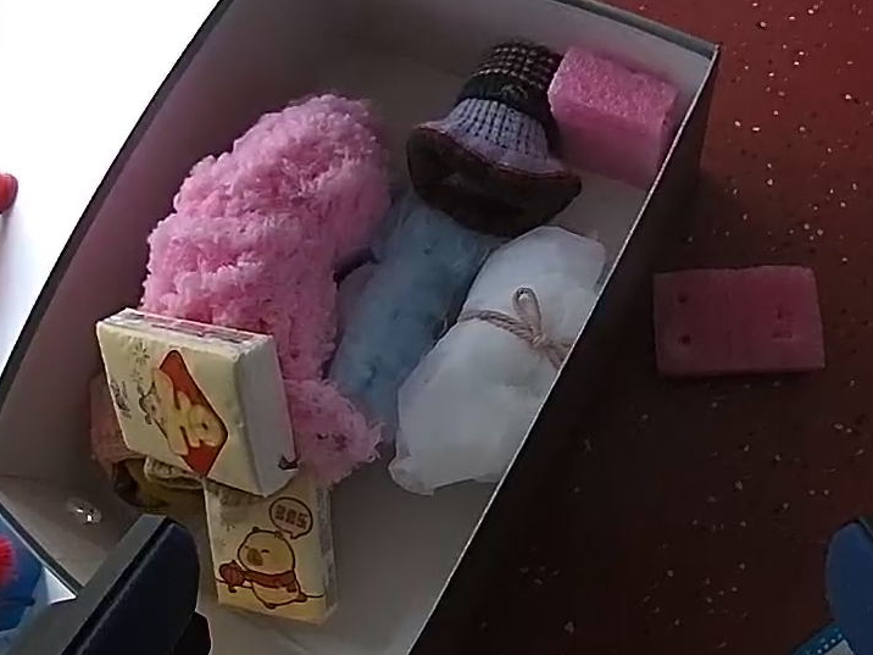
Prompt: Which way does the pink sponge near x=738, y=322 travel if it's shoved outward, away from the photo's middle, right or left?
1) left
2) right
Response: 2)

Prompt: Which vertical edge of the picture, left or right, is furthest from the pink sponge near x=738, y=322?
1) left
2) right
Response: 1)

